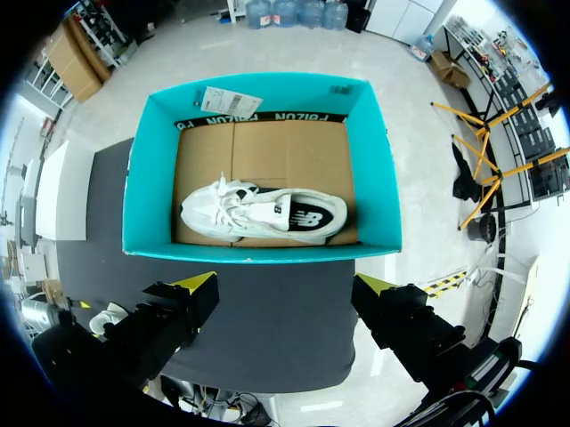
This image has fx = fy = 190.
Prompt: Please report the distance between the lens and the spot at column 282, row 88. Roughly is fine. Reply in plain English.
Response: Depth: 11 inches.

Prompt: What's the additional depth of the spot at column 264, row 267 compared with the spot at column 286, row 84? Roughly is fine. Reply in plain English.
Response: It's 3 inches deeper.

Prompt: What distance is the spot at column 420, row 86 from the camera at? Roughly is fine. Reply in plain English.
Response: Depth: 53 inches.

